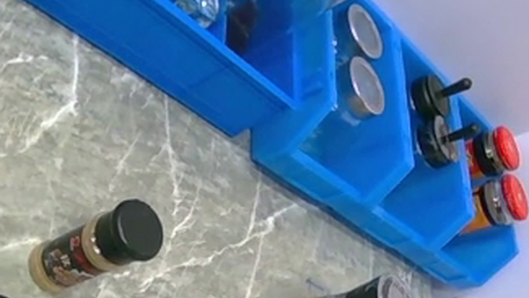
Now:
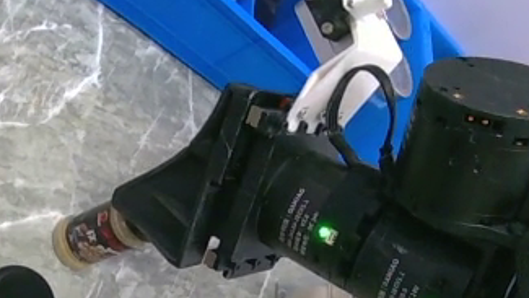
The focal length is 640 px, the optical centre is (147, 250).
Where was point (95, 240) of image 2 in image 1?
[69, 264]
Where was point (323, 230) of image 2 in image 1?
moved
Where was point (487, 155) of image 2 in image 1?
moved
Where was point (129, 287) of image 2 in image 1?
out of view
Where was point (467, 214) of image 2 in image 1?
moved
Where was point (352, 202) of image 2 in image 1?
moved
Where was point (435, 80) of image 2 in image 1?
moved
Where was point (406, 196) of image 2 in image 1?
moved
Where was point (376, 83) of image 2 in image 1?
moved
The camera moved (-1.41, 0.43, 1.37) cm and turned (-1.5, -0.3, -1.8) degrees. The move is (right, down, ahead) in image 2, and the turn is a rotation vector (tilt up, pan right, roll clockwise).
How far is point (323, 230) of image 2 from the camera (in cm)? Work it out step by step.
In image 1: it moved, so can't triangulate
Depth by eye ≈ 29.7 cm
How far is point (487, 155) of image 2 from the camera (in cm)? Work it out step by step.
In image 1: it moved, so can't triangulate
Depth by eye ≈ 23.2 cm
